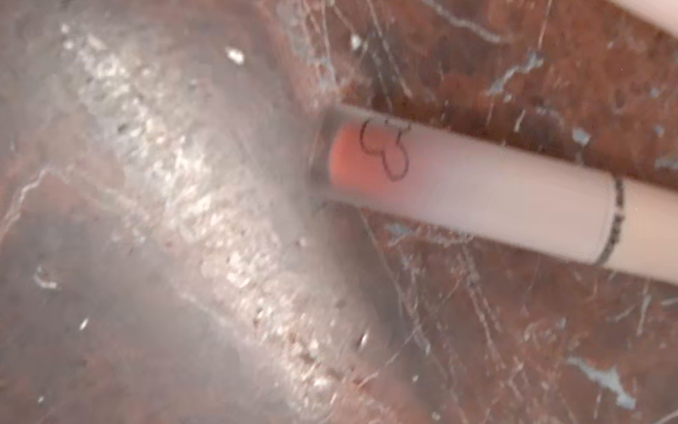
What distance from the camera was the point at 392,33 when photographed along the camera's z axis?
0.121 meters

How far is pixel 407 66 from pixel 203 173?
0.051 metres

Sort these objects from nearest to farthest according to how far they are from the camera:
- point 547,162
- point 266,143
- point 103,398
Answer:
point 547,162, point 266,143, point 103,398

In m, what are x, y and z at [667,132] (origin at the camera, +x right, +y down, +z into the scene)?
(0.075, -0.016, 0.117)

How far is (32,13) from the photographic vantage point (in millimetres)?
133

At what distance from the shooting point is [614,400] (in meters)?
0.142

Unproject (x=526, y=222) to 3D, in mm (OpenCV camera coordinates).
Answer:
(38, 2, 113)

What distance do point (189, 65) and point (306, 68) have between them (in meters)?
0.025

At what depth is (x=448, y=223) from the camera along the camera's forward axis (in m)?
0.118

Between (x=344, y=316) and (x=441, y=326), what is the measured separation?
2.3 cm

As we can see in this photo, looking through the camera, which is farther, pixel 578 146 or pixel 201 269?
pixel 201 269

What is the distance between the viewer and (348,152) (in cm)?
11.5

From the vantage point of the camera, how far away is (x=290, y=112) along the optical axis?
0.131 m

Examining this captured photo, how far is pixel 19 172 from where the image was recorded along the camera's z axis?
0.147 metres

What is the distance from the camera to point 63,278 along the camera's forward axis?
15.4 cm

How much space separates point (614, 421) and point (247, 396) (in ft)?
0.306

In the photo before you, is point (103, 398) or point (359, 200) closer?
point (359, 200)

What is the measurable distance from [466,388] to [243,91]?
0.283 ft

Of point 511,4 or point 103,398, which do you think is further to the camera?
point 103,398

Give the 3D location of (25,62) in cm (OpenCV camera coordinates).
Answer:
(-6.4, -3.1, 13.7)

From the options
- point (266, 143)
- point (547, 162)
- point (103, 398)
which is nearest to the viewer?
point (547, 162)

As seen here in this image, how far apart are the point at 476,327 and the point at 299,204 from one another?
0.051 meters

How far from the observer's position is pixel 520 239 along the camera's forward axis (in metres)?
0.115
